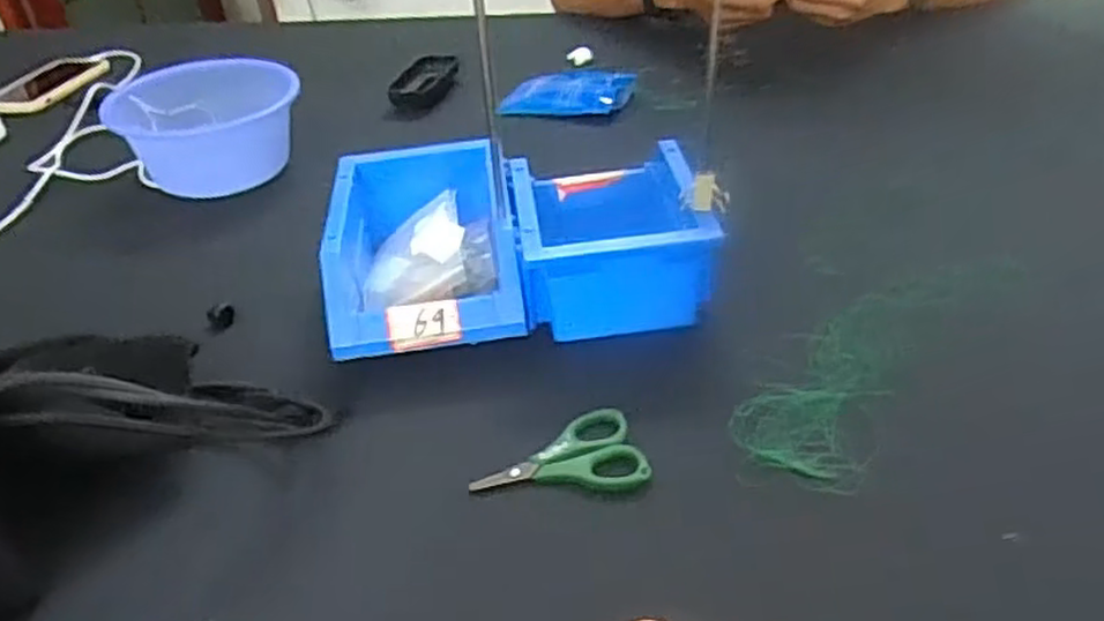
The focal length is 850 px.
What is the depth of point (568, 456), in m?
0.472
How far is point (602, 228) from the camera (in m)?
0.577
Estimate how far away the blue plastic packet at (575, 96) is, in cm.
90.9
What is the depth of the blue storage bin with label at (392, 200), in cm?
60.6
